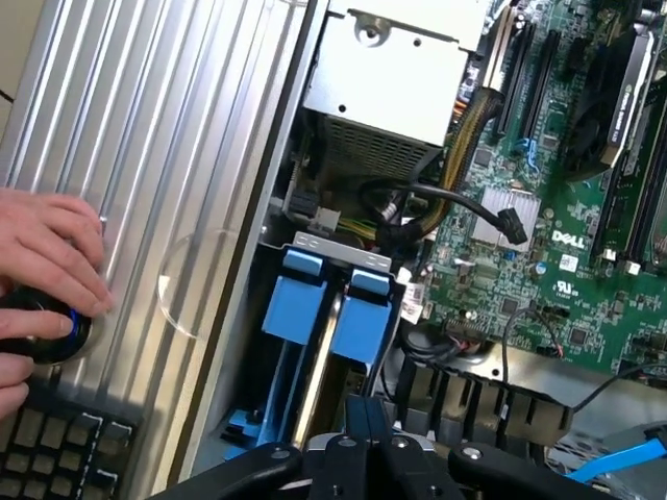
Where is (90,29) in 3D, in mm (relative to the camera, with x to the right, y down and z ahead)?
(-208, -194, 348)

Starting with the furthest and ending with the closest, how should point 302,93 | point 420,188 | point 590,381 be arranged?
point 590,381 > point 420,188 > point 302,93

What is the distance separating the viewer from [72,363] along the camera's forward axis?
0.34 m

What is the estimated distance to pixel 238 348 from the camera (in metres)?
0.21

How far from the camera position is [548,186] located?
1.058 ft

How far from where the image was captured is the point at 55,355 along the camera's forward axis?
12.30 inches

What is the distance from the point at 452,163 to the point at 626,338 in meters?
0.21

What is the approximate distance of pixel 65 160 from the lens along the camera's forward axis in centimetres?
34.6

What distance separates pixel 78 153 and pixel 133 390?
0.21m

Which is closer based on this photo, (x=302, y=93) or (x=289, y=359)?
(x=302, y=93)

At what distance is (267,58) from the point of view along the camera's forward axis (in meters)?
0.35

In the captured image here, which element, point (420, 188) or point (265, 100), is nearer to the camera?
point (420, 188)

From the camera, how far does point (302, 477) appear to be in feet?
0.33

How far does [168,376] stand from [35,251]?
0.14 m

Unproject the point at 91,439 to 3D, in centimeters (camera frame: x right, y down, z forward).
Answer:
(-18.3, 14.0, 30.7)

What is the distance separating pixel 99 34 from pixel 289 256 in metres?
0.31

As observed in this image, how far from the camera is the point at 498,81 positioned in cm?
32.2

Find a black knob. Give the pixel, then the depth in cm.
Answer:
(48, 350), 30.9 cm
